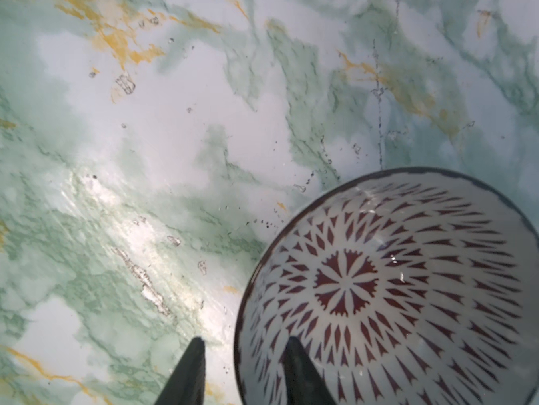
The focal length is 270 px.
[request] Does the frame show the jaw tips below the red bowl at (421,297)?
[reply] yes
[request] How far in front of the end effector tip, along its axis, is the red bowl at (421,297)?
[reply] approx. 3.5 cm
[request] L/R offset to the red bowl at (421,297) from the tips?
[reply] 8.8 cm right
